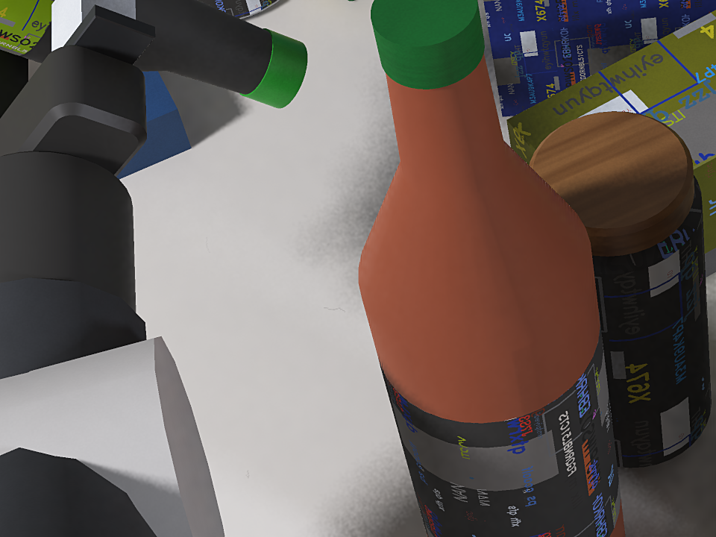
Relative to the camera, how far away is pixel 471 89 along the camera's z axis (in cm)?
54.5

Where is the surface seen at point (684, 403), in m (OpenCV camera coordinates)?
(0.127, 0.053, 0.752)

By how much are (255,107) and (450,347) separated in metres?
0.369

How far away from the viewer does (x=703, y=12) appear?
0.856 m

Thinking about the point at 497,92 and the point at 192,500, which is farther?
the point at 497,92

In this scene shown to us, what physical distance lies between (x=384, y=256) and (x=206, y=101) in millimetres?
369

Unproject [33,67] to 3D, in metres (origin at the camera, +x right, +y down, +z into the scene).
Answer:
(-0.166, -0.103, 0.989)

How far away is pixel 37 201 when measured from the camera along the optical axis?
2.155 feet

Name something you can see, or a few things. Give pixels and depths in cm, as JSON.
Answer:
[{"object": "jar", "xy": [641, 273], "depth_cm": 67.8}]

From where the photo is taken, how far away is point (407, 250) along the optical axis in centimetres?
59.0

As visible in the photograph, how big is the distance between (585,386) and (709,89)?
0.210 metres

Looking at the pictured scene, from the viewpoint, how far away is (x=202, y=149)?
933mm

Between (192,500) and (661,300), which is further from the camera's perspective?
(661,300)

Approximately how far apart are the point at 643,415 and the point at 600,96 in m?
0.143

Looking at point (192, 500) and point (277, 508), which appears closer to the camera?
point (192, 500)

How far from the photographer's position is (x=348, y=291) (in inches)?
34.00

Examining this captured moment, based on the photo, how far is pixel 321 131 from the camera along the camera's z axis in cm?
92.7

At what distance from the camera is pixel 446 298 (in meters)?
0.591
